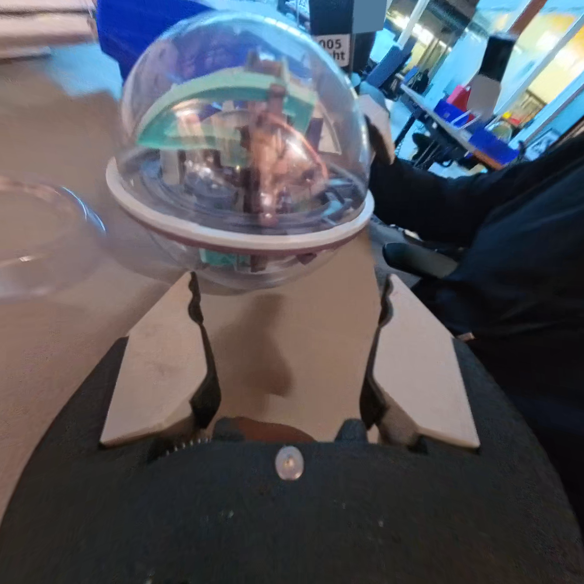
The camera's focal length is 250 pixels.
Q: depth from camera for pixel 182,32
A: About 11.3 centimeters.
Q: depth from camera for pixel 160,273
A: About 19.1 centimeters.
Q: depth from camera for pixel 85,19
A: About 28.7 centimeters.
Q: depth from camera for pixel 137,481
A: About 4.7 centimeters.
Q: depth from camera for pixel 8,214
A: About 16.7 centimeters.
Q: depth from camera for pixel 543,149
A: About 262.6 centimeters.
